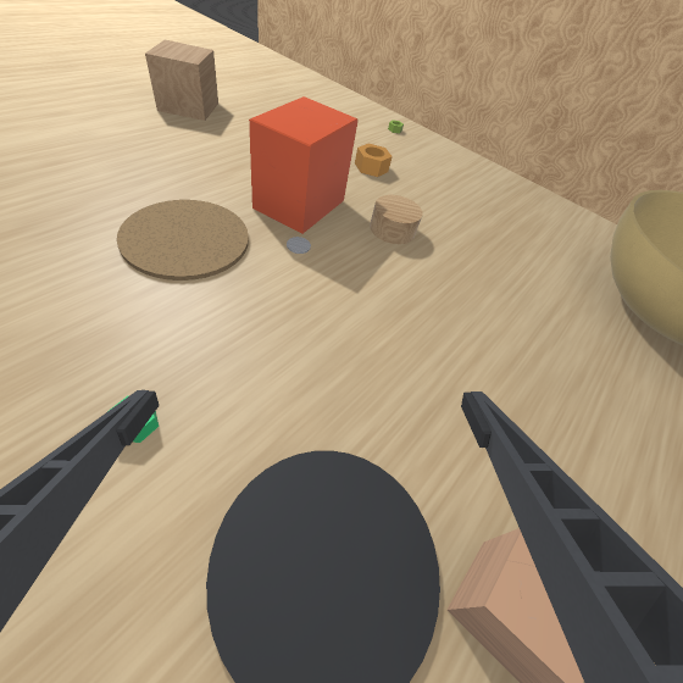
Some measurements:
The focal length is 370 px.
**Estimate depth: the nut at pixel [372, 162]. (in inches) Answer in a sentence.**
The scene depth at the nut at pixel [372, 162] is 14.5 in.

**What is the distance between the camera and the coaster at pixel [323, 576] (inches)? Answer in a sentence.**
The distance between the lens and the coaster at pixel [323, 576] is 6.1 in.

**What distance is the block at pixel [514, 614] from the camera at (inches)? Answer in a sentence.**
The scene depth at the block at pixel [514, 614] is 5.1 in.

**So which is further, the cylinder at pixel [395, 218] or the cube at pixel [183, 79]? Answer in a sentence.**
Between the cylinder at pixel [395, 218] and the cube at pixel [183, 79], the object deeper in the scene is the cube.

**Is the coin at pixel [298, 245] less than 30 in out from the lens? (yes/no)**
Yes

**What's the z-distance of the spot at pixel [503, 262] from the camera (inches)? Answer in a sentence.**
The estimated depth of the spot at pixel [503, 262] from the camera is 12.6 in.

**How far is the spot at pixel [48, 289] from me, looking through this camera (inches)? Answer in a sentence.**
Looking through the camera, the spot at pixel [48, 289] is about 8.9 in away.

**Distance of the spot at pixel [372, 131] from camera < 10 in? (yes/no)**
No

